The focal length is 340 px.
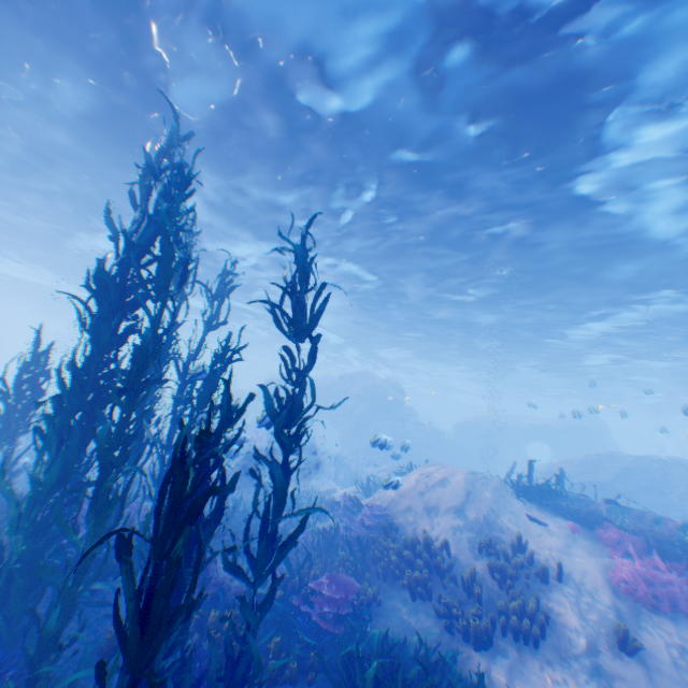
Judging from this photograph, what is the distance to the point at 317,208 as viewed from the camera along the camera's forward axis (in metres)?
14.1

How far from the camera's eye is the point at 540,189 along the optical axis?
36.5 ft

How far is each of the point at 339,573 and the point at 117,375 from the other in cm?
658

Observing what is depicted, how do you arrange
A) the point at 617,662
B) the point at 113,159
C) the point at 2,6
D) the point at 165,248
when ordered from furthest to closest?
the point at 113,159 → the point at 2,6 → the point at 617,662 → the point at 165,248

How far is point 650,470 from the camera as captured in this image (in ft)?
65.3

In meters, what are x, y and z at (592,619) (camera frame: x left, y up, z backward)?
(-5.30, -5.87, -7.32)

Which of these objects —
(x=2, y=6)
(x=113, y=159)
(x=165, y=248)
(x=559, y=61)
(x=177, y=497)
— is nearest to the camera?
(x=177, y=497)

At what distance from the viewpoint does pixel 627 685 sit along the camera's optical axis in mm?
6152

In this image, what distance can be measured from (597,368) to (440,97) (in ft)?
94.1

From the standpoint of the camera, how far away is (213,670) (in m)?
4.37

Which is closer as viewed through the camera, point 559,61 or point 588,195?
point 559,61

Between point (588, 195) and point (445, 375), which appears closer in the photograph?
point (588, 195)

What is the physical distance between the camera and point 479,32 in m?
7.27

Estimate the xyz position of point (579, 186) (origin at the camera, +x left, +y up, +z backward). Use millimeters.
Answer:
(-7358, 4911, -10727)

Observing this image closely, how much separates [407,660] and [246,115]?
13944 millimetres

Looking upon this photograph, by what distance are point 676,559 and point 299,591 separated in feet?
31.1

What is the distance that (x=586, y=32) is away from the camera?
695cm

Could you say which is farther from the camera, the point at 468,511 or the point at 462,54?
the point at 468,511

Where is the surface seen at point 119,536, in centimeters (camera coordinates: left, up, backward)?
(195, -168, -299)

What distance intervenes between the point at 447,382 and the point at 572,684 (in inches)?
1652

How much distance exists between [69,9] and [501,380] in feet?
137

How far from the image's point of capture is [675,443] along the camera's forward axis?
68.1 meters

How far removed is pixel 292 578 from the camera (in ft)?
26.5
